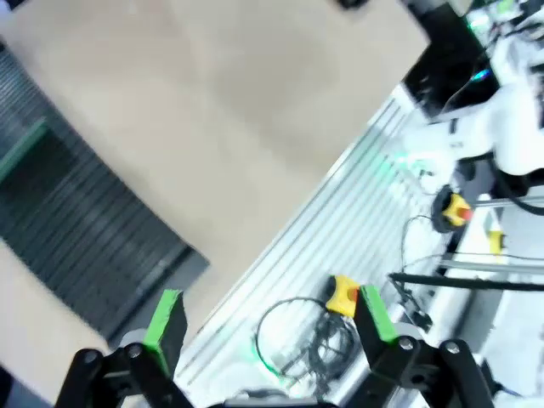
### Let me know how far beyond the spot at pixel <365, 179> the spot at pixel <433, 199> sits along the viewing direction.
Around 0.126 m.

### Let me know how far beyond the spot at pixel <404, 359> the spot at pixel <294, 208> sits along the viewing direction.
Around 0.415 m.

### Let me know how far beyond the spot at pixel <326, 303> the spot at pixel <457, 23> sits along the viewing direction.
Around 0.544 m.

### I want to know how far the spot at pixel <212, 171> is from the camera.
Around 0.437 m.

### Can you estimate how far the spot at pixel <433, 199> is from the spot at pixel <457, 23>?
Around 1.147 m.

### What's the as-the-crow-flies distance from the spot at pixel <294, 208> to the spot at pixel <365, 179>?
Around 0.351 m.

